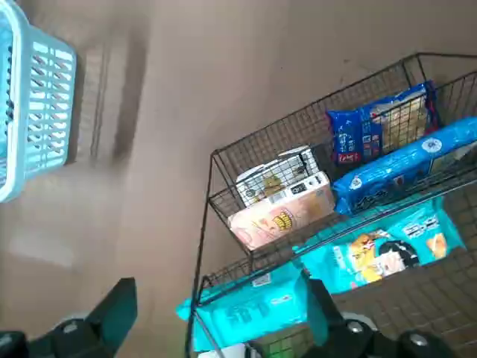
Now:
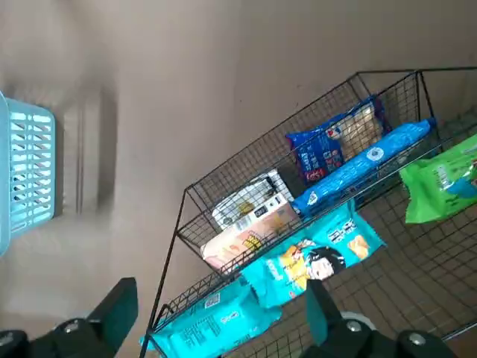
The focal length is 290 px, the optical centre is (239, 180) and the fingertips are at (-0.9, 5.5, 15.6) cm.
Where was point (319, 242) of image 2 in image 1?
[395, 234]
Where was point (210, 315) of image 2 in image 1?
[260, 295]
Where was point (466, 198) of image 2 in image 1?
out of view
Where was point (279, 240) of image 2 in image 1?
[352, 227]
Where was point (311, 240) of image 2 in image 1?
[386, 231]
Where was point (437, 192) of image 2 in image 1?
out of view
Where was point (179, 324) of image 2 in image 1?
[225, 300]
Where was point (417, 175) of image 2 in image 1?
out of view
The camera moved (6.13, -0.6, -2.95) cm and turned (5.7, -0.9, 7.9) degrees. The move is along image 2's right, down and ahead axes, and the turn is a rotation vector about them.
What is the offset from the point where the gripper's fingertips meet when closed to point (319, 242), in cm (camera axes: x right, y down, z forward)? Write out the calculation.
Match in image 1: (395, 234)
Lens distortion: small
Without the rotation = (395, 234) rotated by (-5.7, 0.9, -7.9) degrees = (412, 242)
Parallax in x = 412 - 319 = 93 px
Pixels from centre = 412 - 239 = 173 px
Depth = (focal length * move right - pixels from centre * move ahead) / parallax = (290 * 6.13 - 173 * (-2.95)) / 93 = (1777.7 - (-510.35)) / 93 = 2288.05 / 93 = 24.6 cm
Right of the camera = (x - centre x) * depth / focal length = (319 - 239) * 24.6 / 290 = 6.8 cm
Down from the camera = (y - centre y) * depth / focal length = (242 - 180) * 24.6 / 290 = 5.3 cm
From the fingertips = (right, down, depth) - fingertips = (6.8, 5.3, 24.6) - (-0.9, 5.5, 15.6) = (7.7, -0.2, 9.0) cm
Would closing now pinch that exact spot? no
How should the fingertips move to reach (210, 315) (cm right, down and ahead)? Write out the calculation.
Match in image 1: (260, 295)
Lens distortion: small
Without the rotation = (260, 295) rotated by (-5.7, 0.9, -7.9) degrees = (284, 325)
Parallax in x = 284 - 210 = 74 px
Pixels from centre = 284 - 239 = 45 px
Depth = (focal length * move right - pixels from centre * move ahead) / parallax = (290 * 6.13 - 45 * (-2.95)) / 74 = (1777.7 - (-132.75)) / 74 = 1910.45 / 74 = 25.8 cm
Right of the camera ~ -2.6 cm
Down from the camera ~ 12.2 cm
From the fingertips = (right, down, depth) - fingertips = (-2.6, 12.2, 25.8) - (-0.9, 5.5, 15.6) = (-1.7, 6.7, 10.2) cm
Would closing now pinch that exact spot? no
